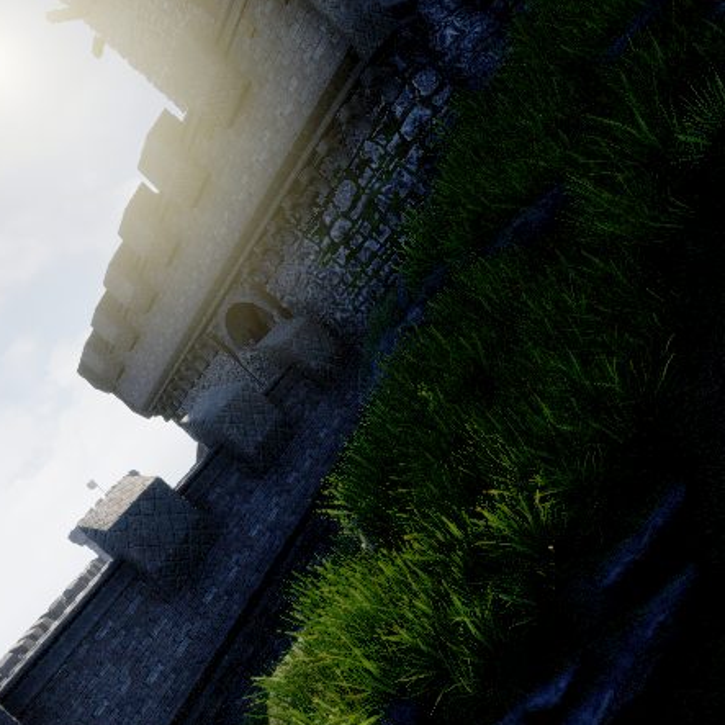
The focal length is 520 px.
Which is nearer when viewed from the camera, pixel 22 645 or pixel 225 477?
pixel 225 477

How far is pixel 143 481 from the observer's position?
11.0m

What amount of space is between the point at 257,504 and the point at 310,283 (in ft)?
20.0

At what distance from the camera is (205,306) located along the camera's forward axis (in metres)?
17.1

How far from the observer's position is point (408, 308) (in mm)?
9745

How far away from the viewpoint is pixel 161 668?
1010 centimetres

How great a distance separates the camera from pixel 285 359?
14348 millimetres

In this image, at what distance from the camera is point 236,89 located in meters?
10.9

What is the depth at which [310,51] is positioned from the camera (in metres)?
9.97

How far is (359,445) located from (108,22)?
64.5 ft

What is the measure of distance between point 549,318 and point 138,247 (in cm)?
1368

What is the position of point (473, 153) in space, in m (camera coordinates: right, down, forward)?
(1.88, -3.57, 8.58)

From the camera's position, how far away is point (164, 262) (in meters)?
16.0

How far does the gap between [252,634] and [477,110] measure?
11.4 m

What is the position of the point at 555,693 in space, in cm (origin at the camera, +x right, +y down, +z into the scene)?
(145, 246, 435)

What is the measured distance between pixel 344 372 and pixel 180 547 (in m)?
6.40

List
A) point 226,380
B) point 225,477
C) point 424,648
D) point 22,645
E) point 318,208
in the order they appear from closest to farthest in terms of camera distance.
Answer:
1. point 424,648
2. point 225,477
3. point 318,208
4. point 226,380
5. point 22,645

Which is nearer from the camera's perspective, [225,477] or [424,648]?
[424,648]

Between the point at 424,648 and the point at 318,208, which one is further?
the point at 318,208

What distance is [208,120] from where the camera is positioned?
1165 centimetres

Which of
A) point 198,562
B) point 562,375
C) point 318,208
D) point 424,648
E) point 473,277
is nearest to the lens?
point 424,648

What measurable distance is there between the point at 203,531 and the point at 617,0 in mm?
11182

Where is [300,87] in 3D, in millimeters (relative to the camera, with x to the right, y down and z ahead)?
(-1342, -5918, 10574)
